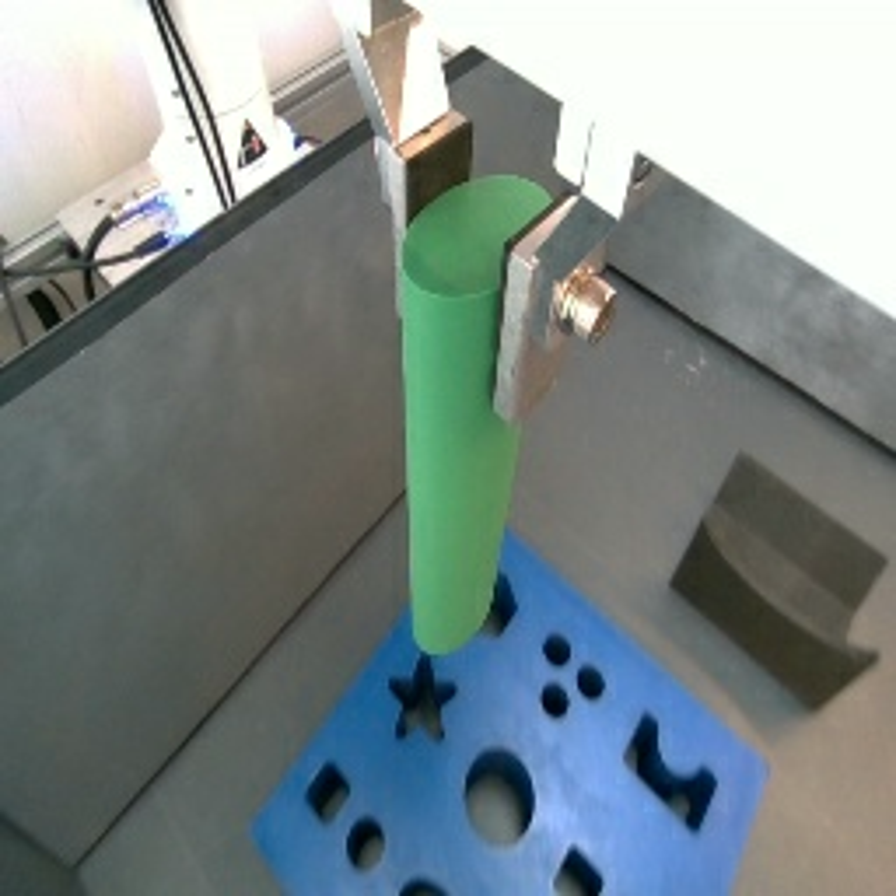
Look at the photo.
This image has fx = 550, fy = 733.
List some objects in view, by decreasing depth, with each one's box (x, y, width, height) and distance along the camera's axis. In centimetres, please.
1. dark gray curved block: [672, 455, 214, 252], 44.9 cm
2. blue shape sorter board: [252, 536, 514, 360], 34.4 cm

